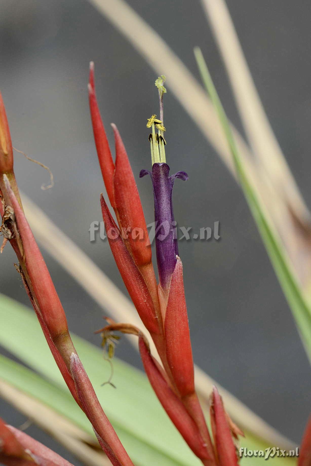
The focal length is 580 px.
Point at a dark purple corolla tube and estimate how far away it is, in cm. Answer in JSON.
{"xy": [164, 219], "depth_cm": 10.8}
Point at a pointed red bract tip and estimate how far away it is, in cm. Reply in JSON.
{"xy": [38, 274], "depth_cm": 9.3}
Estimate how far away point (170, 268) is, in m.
0.108
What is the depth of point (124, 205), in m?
0.099
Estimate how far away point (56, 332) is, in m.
0.096
